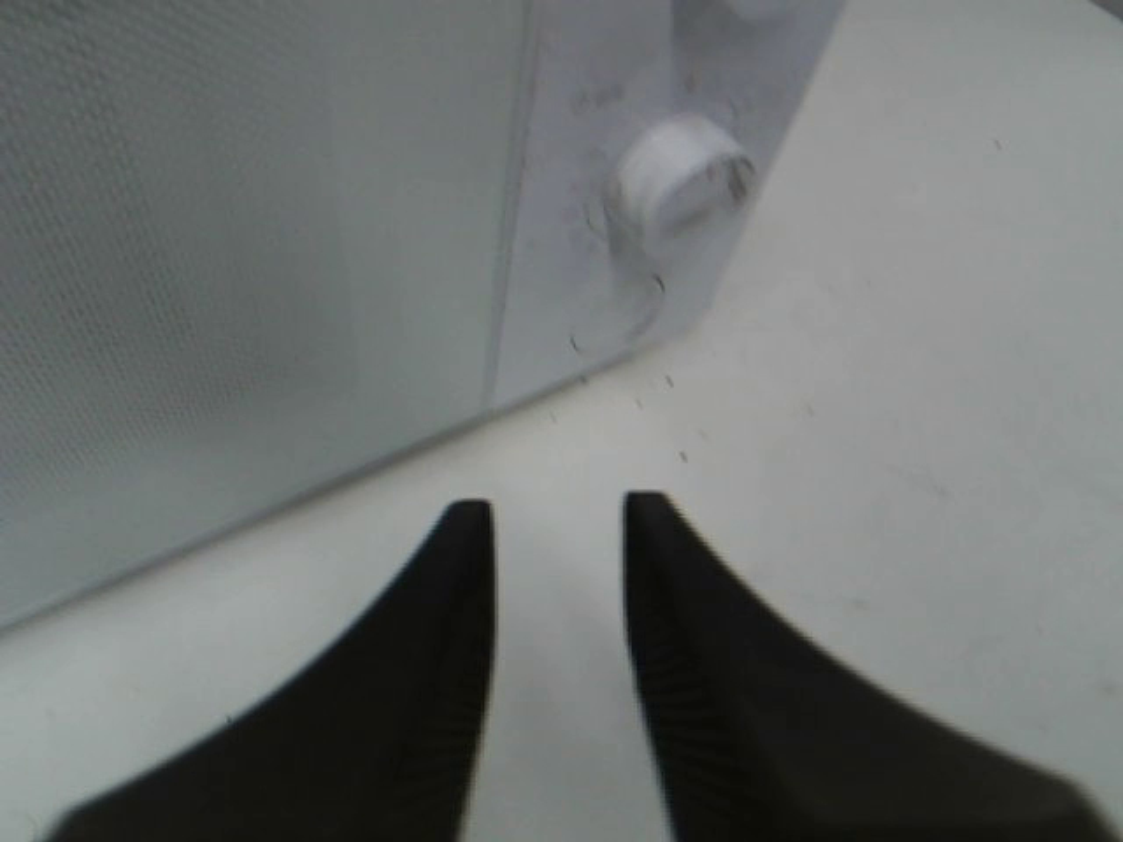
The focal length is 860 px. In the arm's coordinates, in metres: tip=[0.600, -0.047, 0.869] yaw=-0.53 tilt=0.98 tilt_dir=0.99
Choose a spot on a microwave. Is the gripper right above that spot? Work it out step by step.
Microwave: pixel (309, 235)
Where the gripper would land: (507, 802)
Error right in the picture ≈ -0.052 m
Error up in the picture ≈ 0.093 m
Picture right, in the arm's axes = (cos(yaw), sin(yaw)) = (cos(-0.53), sin(-0.53)) = (0.863, -0.506)
Picture up, in the arm's axes = (-sin(yaw), cos(yaw)) = (0.506, 0.863)
Move = error right * picture right + error up * picture up = -0.052 * (0.863, -0.506) + 0.093 * (0.506, 0.863) = (0.002, 0.107) m
Target = tip + move = (0.600, -0.047) + (0.002, 0.107) = (0.602, 0.060) m
Distance to move = sqrt(0.002^2 + 0.107^2) = 0.107 m
Lined up (within 0.02 m)? 0.107 >= 0.02, so no
